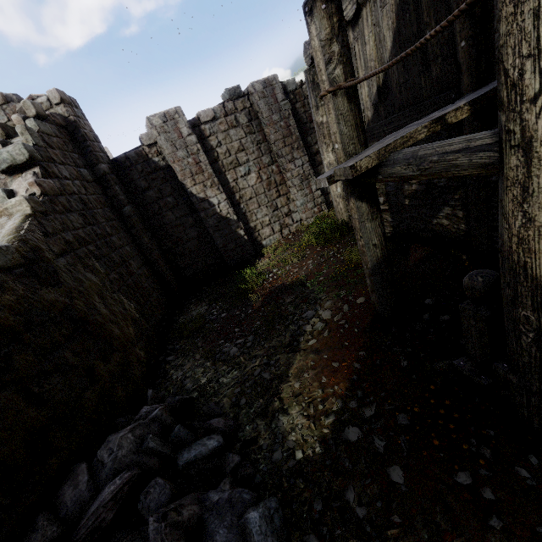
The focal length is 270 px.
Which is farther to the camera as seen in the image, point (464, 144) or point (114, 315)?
point (114, 315)

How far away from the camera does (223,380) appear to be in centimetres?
508

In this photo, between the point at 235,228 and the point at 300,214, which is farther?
the point at 300,214

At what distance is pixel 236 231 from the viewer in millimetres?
11523

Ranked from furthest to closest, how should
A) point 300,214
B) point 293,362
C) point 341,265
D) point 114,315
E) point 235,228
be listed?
point 300,214 → point 235,228 → point 341,265 → point 114,315 → point 293,362

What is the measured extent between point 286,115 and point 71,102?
7.68 metres

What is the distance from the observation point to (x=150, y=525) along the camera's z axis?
2471mm

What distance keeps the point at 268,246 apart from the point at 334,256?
4.49 metres

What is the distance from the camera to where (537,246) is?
5.64ft

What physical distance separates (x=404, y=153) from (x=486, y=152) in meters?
0.88

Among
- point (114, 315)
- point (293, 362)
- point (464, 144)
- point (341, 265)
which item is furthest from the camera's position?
point (341, 265)

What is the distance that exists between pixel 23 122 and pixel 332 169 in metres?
8.55

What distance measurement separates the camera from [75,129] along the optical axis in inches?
324

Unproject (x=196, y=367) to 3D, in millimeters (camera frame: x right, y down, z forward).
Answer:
(-1602, 2078, 5859)

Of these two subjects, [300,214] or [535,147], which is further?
[300,214]

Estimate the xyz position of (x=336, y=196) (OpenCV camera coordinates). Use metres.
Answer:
(2.20, -2.51, 9.08)

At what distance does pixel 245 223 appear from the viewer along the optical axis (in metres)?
12.1

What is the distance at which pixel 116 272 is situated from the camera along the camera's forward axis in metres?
7.16

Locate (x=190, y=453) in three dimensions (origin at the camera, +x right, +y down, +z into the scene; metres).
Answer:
(-1.04, 2.37, 3.52)

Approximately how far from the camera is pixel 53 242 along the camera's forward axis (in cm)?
532

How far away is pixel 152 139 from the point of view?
392 inches

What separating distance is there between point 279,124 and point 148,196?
6165mm

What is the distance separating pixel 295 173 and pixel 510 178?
11178mm
